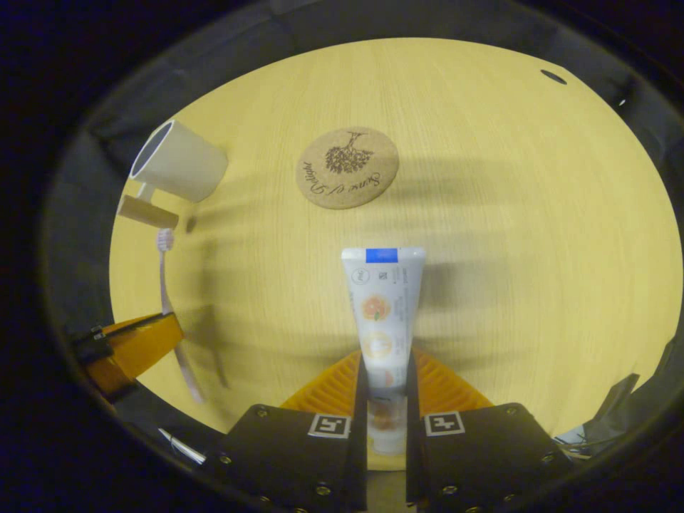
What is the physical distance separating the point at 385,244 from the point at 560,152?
0.21 m

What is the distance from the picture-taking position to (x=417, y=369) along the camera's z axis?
109 mm

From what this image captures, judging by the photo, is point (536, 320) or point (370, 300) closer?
point (370, 300)

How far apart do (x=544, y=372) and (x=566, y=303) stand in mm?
73

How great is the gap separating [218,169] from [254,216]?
0.09 meters

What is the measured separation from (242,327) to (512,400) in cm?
26.3

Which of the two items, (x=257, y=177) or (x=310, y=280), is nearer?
(x=310, y=280)

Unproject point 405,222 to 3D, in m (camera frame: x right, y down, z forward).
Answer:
(0.048, -0.030, 0.167)

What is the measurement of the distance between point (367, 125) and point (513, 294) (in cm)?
21.8

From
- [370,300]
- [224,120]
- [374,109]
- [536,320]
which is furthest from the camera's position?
[224,120]

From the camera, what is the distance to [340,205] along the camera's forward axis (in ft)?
0.60

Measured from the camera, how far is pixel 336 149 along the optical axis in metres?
0.19

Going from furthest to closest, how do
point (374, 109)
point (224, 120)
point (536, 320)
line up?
point (224, 120)
point (374, 109)
point (536, 320)

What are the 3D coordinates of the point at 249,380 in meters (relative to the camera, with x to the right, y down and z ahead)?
(-0.108, 0.146, 0.197)

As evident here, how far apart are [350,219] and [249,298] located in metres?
0.12

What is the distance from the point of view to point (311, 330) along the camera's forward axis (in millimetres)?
180

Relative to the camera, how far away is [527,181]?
0.451ft

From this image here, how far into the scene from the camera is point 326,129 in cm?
20.4

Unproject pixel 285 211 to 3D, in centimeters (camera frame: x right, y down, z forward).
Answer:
(-5.3, -4.6, 20.2)

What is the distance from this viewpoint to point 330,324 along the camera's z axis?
0.18 m

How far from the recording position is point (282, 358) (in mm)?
186

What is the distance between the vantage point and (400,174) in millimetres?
174

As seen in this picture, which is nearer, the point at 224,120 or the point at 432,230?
the point at 432,230
